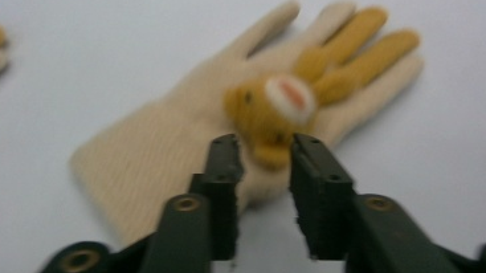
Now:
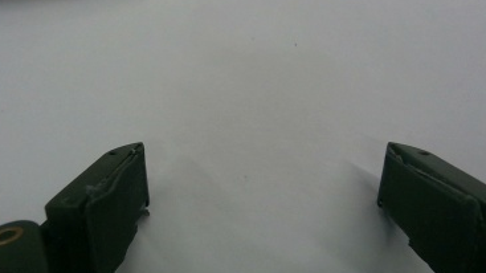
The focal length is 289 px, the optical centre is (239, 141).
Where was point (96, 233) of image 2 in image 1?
on the gripper
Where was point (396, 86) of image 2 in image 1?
hidden
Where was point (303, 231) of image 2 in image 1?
out of view
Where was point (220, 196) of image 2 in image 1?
out of view
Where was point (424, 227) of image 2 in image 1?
on the gripper
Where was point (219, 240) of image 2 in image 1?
out of view
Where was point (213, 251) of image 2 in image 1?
out of view
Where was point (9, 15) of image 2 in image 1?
out of view
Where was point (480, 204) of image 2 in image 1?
on the gripper
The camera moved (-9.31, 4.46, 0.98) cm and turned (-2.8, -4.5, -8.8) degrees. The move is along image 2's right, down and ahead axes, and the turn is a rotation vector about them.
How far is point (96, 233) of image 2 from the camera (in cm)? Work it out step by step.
Match in image 1: it moves with the camera, so can't triangulate
Depth ≈ 6.1 cm
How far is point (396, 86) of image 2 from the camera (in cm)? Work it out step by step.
Match in image 1: hidden, so can't triangulate
Depth ≈ 12.8 cm
